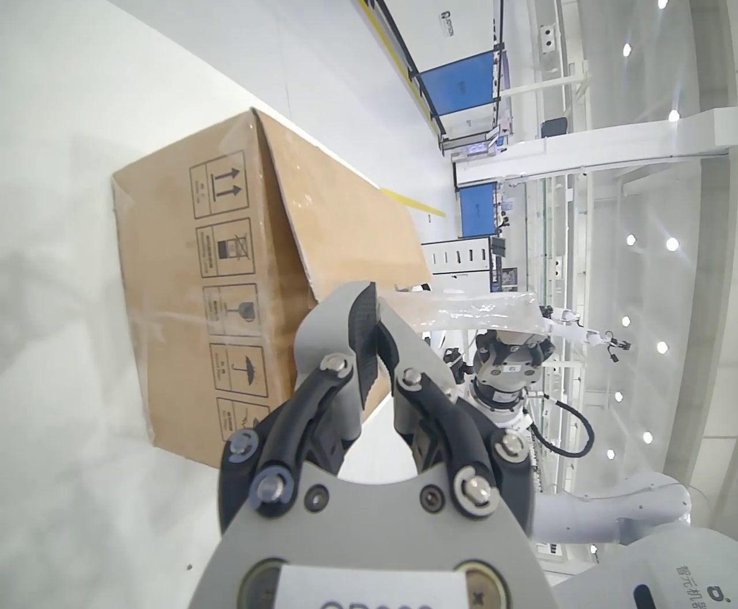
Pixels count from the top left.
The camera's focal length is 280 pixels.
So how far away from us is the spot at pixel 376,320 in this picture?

12.4 centimetres.

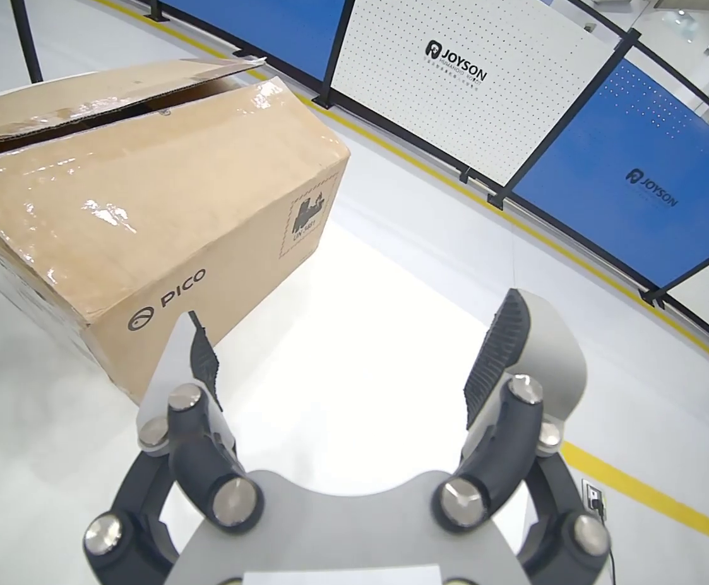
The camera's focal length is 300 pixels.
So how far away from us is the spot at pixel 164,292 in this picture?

20.1 centimetres.

